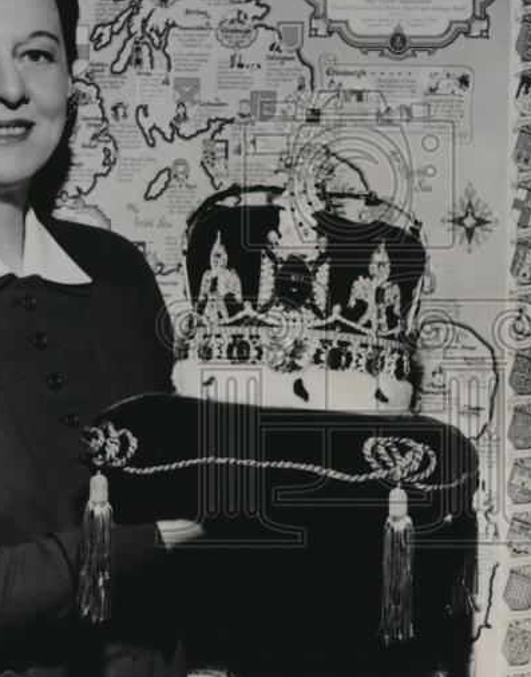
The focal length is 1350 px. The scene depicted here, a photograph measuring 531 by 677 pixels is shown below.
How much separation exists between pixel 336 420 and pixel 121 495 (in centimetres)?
23

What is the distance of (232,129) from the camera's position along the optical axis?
1386 millimetres

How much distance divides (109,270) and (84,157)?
12 cm

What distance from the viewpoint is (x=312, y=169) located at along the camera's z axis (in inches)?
54.7

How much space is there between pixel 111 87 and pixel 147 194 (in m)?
0.12

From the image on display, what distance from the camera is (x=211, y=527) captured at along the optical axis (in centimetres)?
137

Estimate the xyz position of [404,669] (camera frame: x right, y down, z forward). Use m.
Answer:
(0.14, 0.34, 1.40)

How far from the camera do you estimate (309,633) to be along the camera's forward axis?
139cm

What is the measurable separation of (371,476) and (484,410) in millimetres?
138

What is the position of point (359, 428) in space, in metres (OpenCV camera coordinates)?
(0.10, 0.09, 1.39)

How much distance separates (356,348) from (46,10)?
18.5 inches

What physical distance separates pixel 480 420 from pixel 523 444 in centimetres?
5

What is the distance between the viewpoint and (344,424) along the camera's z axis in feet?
4.54

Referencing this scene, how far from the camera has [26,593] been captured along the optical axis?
1.32 m

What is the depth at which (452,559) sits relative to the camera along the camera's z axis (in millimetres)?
1396

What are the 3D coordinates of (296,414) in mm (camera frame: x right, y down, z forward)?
(31, 78, 1385)

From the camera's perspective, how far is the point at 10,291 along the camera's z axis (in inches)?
53.7

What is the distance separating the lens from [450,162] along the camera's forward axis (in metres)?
1.40
